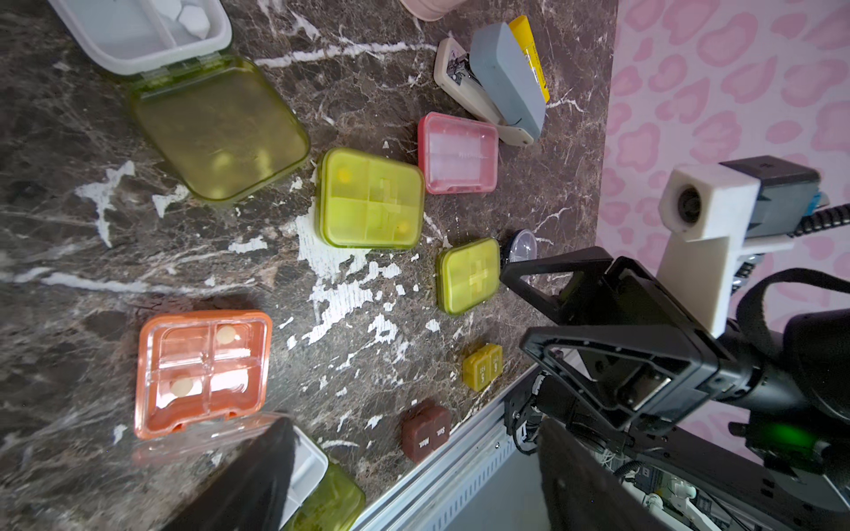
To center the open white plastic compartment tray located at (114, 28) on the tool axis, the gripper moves 6 in left and 5 in up.
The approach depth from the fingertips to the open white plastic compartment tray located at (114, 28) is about 4 in.
